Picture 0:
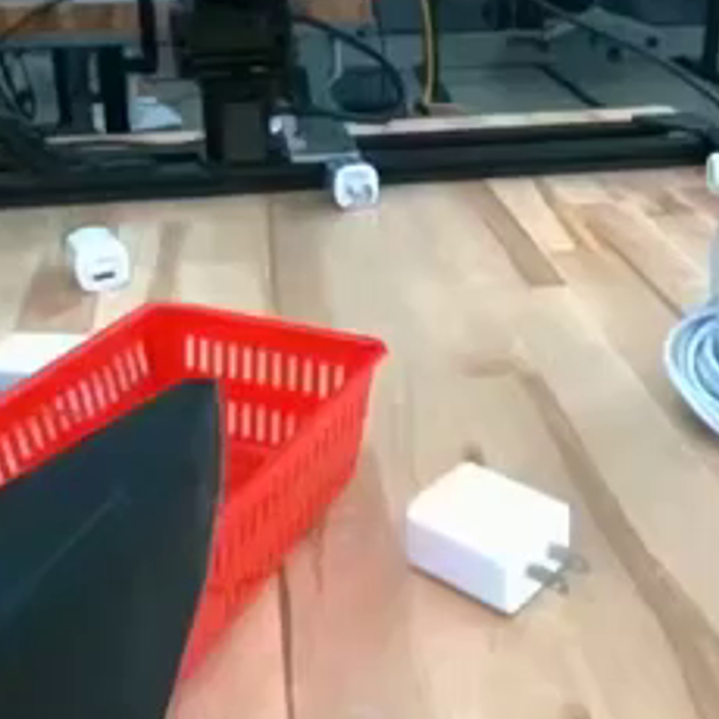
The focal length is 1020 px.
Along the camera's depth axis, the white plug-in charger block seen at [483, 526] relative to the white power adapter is closer.
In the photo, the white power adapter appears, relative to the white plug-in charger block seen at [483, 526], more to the left.
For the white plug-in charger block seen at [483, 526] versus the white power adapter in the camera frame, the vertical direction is down.
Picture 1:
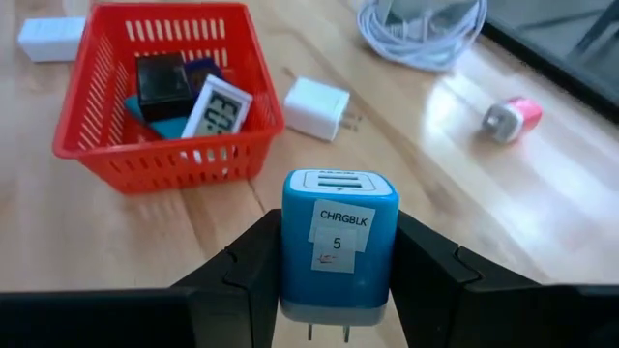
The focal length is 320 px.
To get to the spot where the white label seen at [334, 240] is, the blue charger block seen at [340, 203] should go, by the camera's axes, 0.002 meters to the left, 0.010 meters down and 0.002 meters forward.
